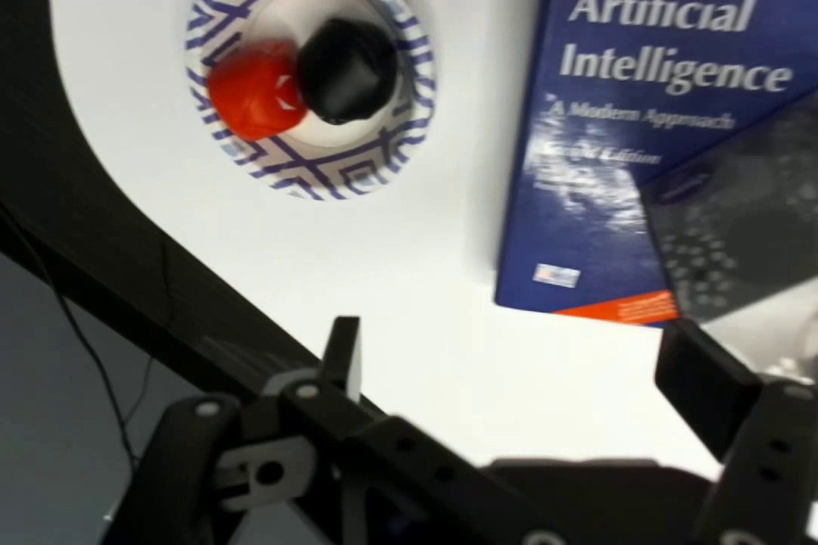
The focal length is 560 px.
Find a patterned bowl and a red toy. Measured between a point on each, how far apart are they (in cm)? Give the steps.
Patterned bowl: pixel (326, 161), depth ≈ 36.6 cm
Red toy: pixel (252, 84), depth ≈ 31.8 cm
Gap in the image plane ≈ 5.0 cm
Depth gap = 36.6 − 31.8 = 4.8 cm
Total distance = √(gap in the image plane² + depth gap²) = √(5.0² + 4.8²) = 6.9 cm
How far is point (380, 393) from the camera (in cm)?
51.3
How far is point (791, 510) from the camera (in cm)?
7.6
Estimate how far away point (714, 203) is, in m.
0.259
